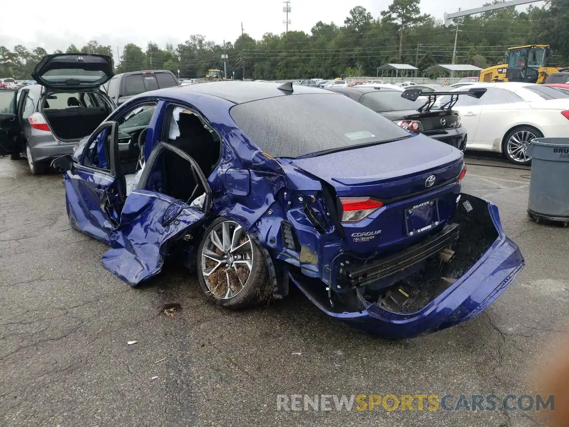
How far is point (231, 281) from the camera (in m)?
3.385
